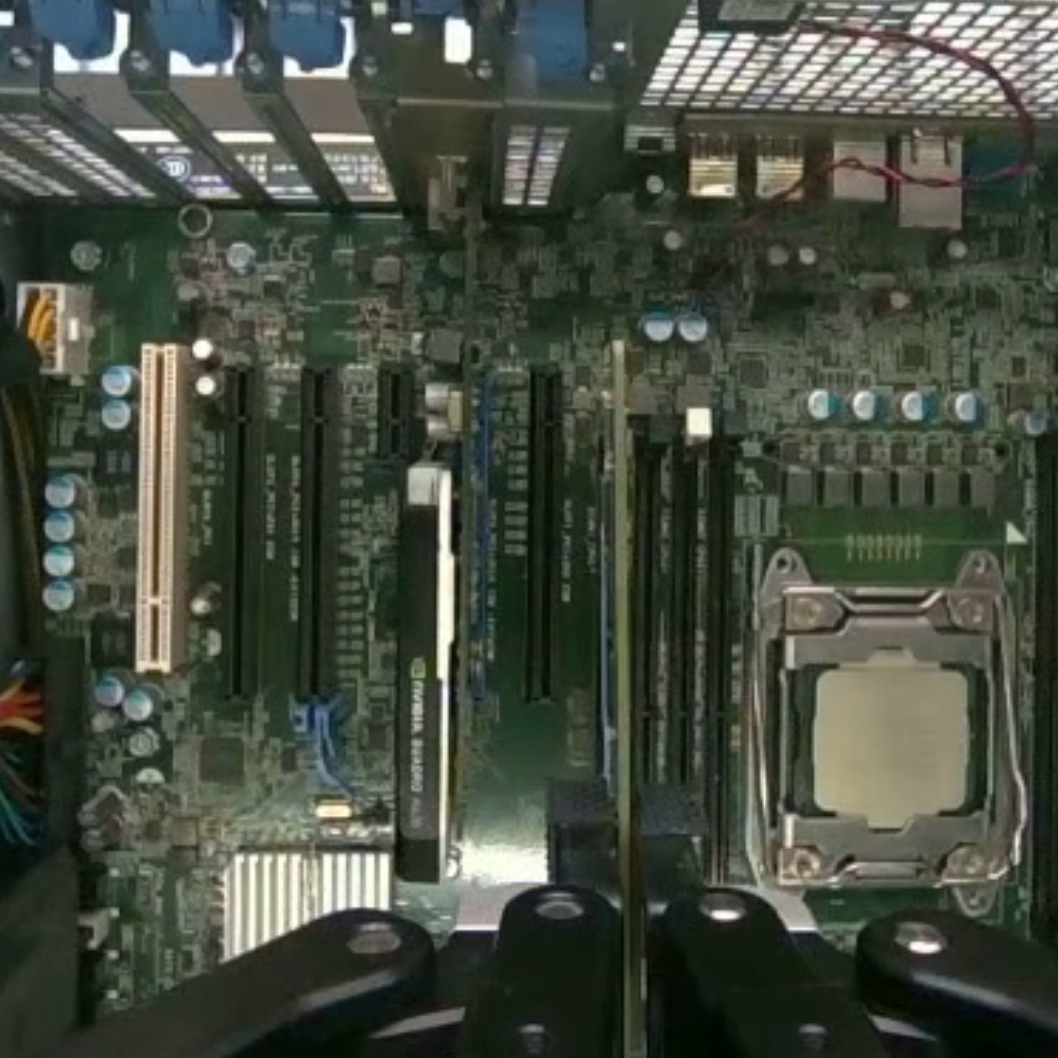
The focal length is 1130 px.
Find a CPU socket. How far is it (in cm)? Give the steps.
Pixel: (886, 761)
Opposite edges: (886, 588), (886, 883)
Span in pixels = 883 - 588 = 295 px
Real span ≈ 8.2 cm
Depth = focal length * real span / span in pixels = 1130 * 8.2 / 295 = 31.4 cm
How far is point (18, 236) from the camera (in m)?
0.298
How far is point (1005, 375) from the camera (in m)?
0.318
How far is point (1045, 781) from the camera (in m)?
0.313
